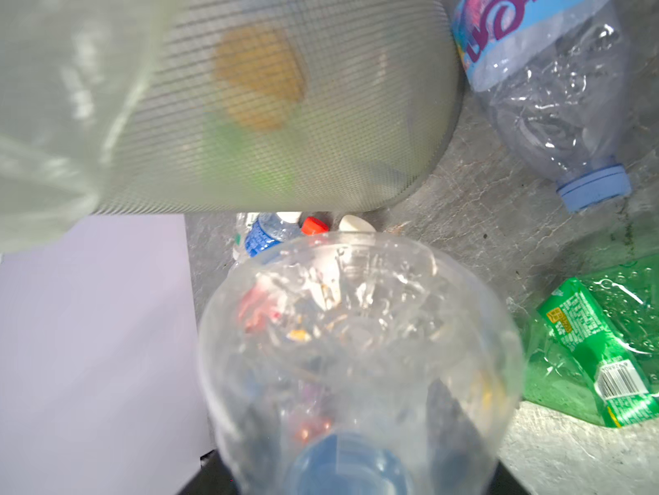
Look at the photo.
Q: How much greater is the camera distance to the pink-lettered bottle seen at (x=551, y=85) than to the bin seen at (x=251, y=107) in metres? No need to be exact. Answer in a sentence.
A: The difference in camera distance, the pink-lettered bottle seen at (x=551, y=85) minus the bin seen at (x=251, y=107), is 0.04 m.
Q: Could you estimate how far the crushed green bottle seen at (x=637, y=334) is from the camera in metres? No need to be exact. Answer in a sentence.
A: The camera sees the crushed green bottle seen at (x=637, y=334) at a depth of 0.14 m.
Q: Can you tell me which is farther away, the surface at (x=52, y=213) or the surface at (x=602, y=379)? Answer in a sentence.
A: Of the surface at (x=52, y=213) and the surface at (x=602, y=379), the more distant from the viewpoint is the surface at (x=602, y=379).
